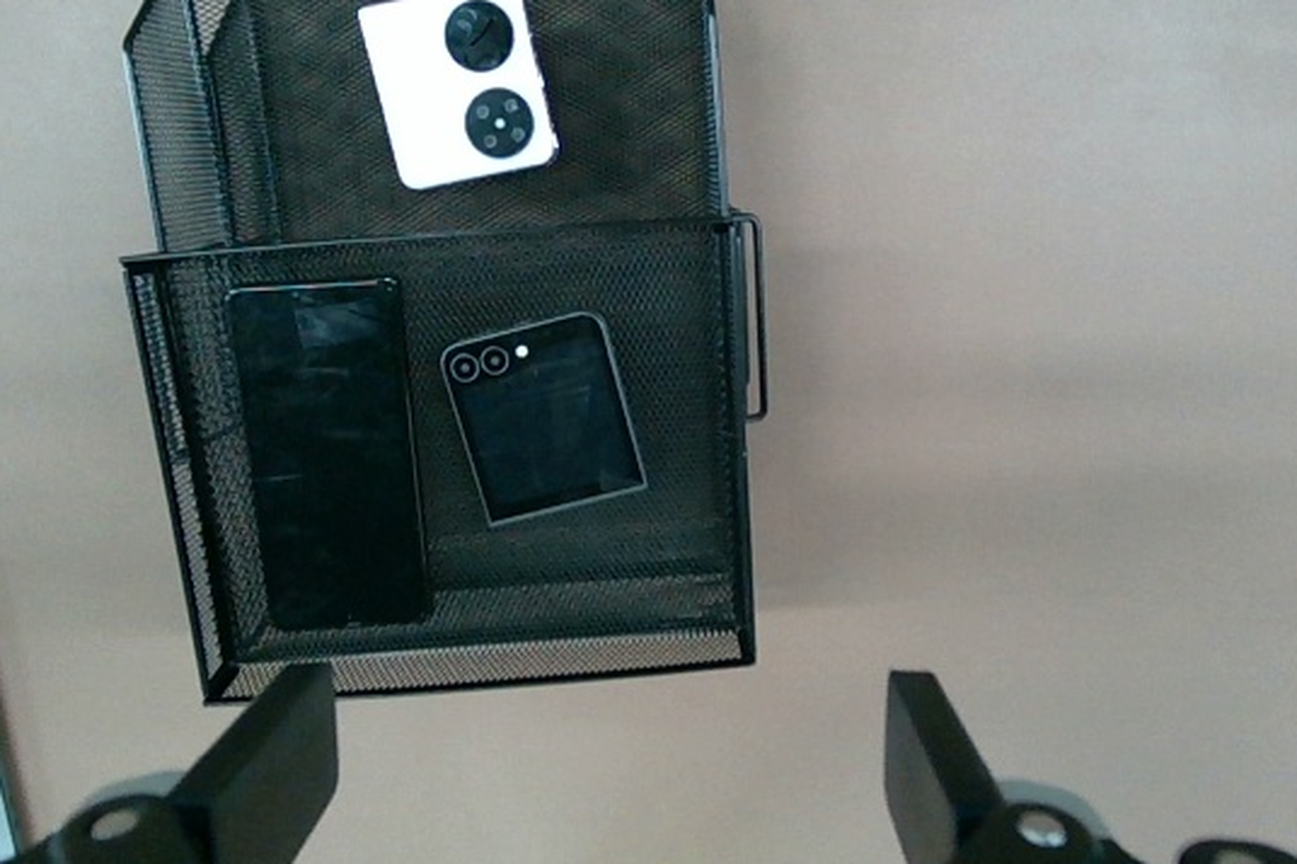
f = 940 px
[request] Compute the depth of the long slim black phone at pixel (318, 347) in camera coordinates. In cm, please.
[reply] 39.6 cm
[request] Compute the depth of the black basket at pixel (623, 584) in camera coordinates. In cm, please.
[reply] 50.3 cm
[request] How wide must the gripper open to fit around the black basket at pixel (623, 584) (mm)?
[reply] 250 mm
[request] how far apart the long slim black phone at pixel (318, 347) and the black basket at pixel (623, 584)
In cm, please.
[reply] 20.6 cm
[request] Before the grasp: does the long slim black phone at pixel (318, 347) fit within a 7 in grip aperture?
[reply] yes
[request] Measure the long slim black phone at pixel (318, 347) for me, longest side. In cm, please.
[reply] 15.7 cm
